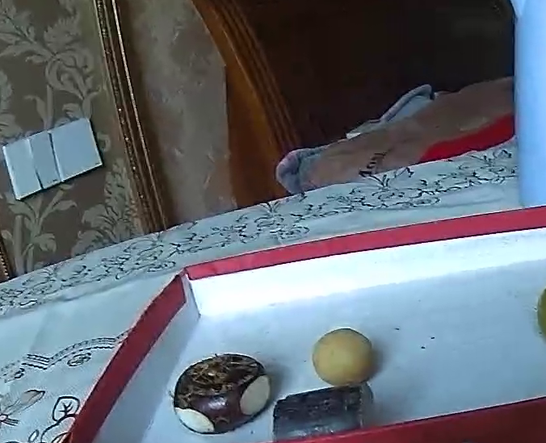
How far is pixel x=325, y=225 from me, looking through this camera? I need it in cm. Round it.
53
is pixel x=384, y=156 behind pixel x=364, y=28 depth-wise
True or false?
False
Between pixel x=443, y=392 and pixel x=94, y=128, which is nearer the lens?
pixel x=443, y=392
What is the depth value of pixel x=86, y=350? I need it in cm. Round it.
40
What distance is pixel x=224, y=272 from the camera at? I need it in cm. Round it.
39
